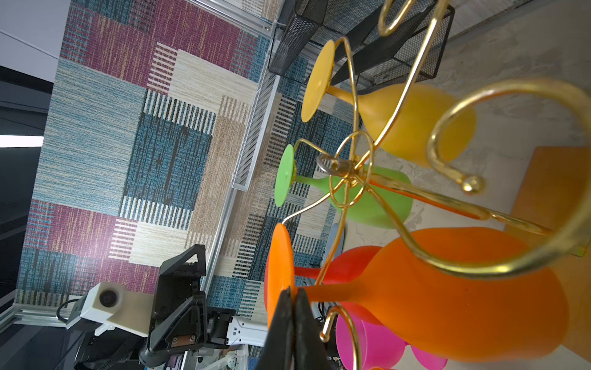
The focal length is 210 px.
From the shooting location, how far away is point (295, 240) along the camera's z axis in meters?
0.855

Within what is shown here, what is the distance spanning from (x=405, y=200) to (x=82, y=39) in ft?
2.954

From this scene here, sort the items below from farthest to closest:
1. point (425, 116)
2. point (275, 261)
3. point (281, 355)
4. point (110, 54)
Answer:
point (110, 54) > point (425, 116) > point (275, 261) > point (281, 355)

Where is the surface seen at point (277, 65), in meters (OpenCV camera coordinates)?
(-0.042, -0.305, 0.581)

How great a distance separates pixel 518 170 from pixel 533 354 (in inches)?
11.89

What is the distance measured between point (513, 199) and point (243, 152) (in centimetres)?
65.0

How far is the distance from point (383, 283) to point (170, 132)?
0.744 metres

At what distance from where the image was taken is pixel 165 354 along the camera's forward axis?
10.33 inches

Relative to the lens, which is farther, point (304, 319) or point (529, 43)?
point (529, 43)

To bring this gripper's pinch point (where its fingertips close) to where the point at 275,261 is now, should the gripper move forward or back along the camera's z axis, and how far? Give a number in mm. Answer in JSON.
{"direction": "forward", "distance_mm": 37}

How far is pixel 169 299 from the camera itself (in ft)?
0.981

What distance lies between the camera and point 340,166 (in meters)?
0.156

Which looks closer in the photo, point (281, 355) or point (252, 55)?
point (281, 355)

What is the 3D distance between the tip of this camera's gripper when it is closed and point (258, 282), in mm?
826

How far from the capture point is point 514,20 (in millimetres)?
372

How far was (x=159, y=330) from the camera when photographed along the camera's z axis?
0.251m

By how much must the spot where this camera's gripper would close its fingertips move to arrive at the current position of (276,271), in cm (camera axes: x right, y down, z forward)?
(-0.8, -0.1, 3.0)

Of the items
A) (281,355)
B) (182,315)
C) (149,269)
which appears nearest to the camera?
(281,355)

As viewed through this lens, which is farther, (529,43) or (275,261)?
(529,43)

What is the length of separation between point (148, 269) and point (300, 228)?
56.2 cm

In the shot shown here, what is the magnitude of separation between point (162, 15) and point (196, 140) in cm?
35.5

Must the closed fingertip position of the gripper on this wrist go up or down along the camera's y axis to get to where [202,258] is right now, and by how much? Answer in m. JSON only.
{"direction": "down", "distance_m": 0.056}

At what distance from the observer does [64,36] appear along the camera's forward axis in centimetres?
57.7

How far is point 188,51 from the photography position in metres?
0.660

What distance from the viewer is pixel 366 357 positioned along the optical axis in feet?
0.975

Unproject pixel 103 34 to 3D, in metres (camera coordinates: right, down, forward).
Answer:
(-0.545, -0.401, 0.598)

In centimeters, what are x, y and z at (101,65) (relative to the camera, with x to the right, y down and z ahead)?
(-55.7, -32.1, 60.7)
